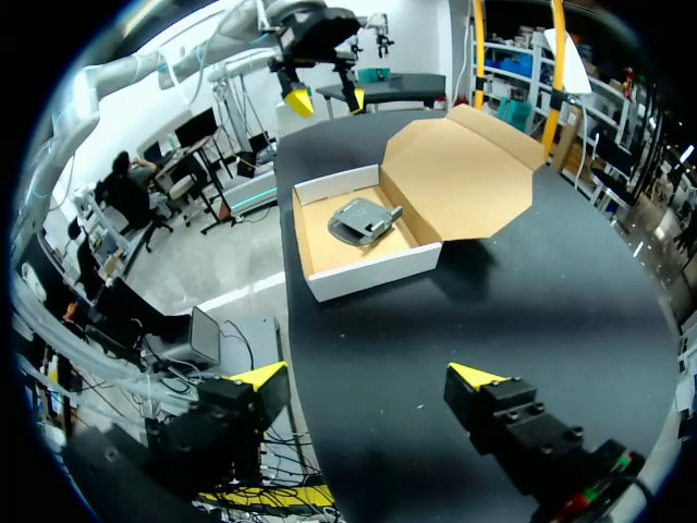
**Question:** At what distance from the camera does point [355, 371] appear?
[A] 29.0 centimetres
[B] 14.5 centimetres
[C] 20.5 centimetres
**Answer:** C

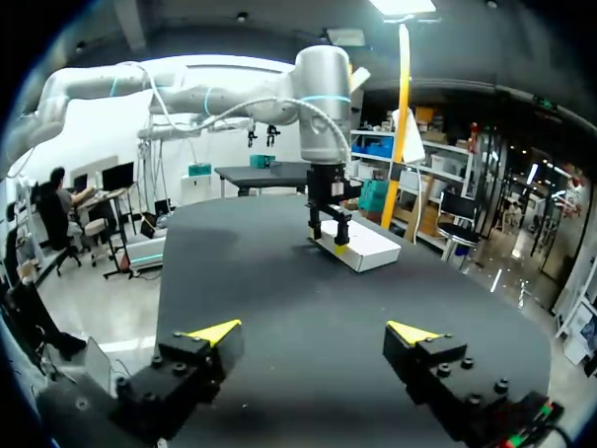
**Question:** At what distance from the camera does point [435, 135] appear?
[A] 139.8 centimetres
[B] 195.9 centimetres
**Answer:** B

